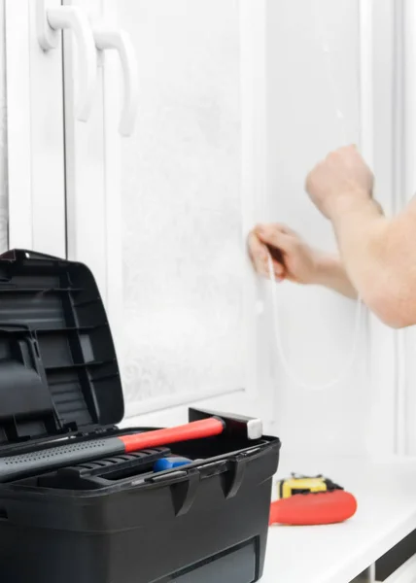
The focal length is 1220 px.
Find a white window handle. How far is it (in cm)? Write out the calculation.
Position in the image: (127, 69)
Edge pixels: (112, 28), (132, 132)
Size in the image = √((132 − 112)² + (132 − 28)²) = 106 px
Actual size ≈ 13.1 cm
Depth = focal length × actual size ÷ size in the image = 1220 × 13.1 ÷ 106 = 150.8 cm
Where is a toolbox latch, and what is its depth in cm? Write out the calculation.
Position in the image: (185, 492)
Edge pixels: (176, 515), (195, 468)
Size in the image = √((195 − 176)² + (515 − 468)²) = 51 px
Actual size ≈ 4.9 cm
Depth = focal length × actual size ÷ size in the image = 1220 × 4.9 ÷ 51 = 117.2 cm
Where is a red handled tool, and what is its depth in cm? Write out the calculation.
Position in the image: (311, 502)
Edge pixels: (271, 503), (356, 501)
Size in the image = √((356 − 271)² + (503 − 501)²) = 85 px
Actual size ≈ 10.9 cm
Depth = focal length × actual size ÷ size in the image = 1220 × 10.9 ÷ 85 = 156.4 cm
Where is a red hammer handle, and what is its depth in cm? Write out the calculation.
Position in the image: (173, 434)
Edge pixels: (123, 443), (224, 425)
Size in the image = √((224 − 123)² + (443 − 425)²) = 103 px
Actual size ≈ 11.0 cm
Depth = focal length × actual size ÷ size in the image = 1220 × 11.0 ÷ 103 = 130.3 cm
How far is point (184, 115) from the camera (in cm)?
177.5
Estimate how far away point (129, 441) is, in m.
1.304
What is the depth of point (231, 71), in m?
1.906
